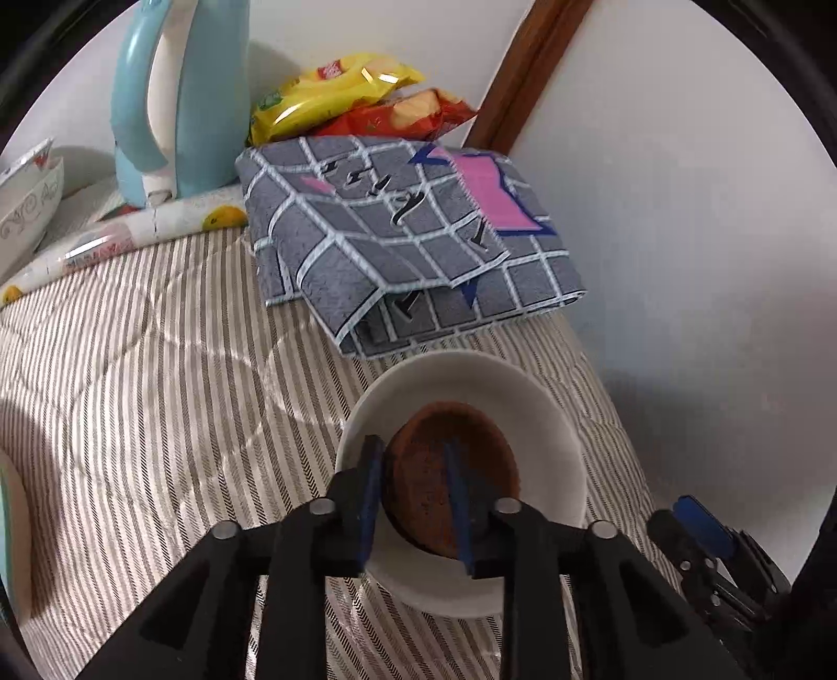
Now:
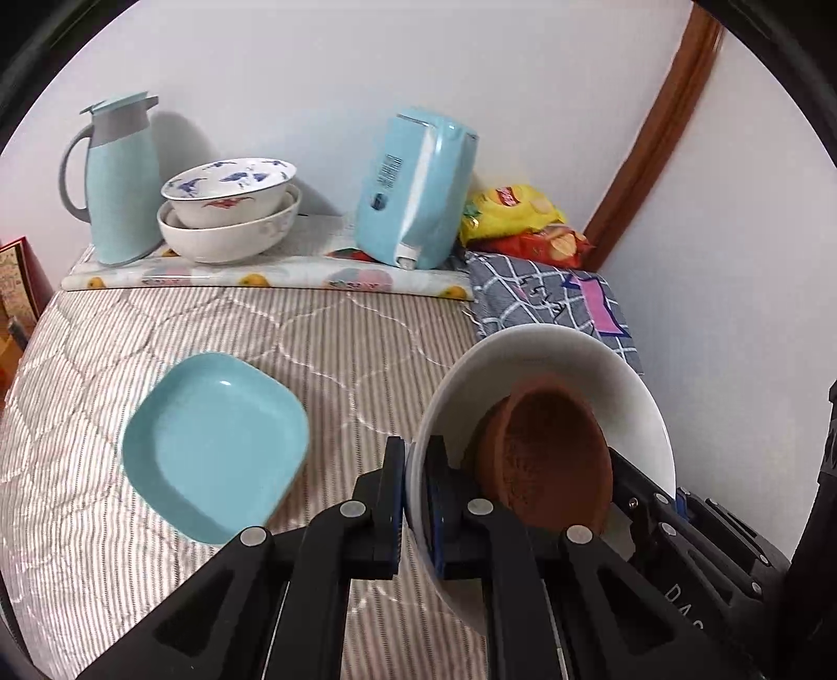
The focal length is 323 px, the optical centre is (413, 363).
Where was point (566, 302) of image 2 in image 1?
[424, 187]
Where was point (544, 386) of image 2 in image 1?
moved
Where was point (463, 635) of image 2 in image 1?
out of view
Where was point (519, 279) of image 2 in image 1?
[322, 164]
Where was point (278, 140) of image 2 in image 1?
out of view
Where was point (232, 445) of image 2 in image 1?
out of view
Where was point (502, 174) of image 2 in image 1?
[334, 51]
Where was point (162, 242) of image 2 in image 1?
out of view
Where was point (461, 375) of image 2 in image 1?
moved
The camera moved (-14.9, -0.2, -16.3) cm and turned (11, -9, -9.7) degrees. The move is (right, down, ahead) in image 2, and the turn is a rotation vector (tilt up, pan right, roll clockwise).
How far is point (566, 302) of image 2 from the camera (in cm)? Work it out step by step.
Same point in image 1: (424, 187)
Lens distortion: too large to triangulate
Depth by eye: about 41.2 cm
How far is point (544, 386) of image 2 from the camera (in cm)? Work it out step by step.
Same point in image 1: it moved, so can't triangulate
Depth by eye: about 11.6 cm
